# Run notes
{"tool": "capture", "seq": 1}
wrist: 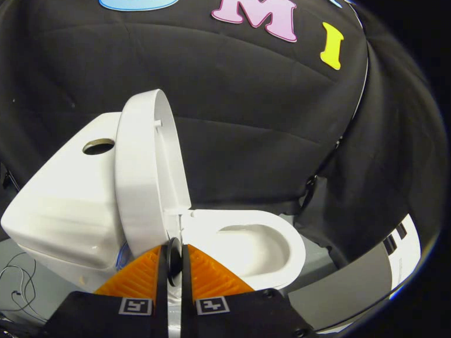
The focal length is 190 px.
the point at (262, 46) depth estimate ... 56.5 centimeters
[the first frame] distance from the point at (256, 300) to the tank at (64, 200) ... 19.5 centimeters
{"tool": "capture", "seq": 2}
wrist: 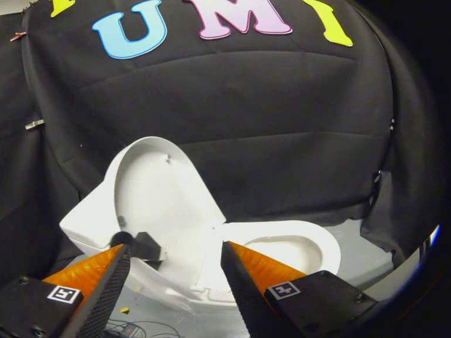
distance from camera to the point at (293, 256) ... 57.1 centimeters
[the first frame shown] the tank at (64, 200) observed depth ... 14.0 centimeters
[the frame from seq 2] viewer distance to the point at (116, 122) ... 71.2 centimeters
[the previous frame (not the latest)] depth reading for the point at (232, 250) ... 63.6 centimeters
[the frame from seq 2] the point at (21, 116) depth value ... 47.5 centimeters
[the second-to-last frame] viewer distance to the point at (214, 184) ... 93.5 centimeters
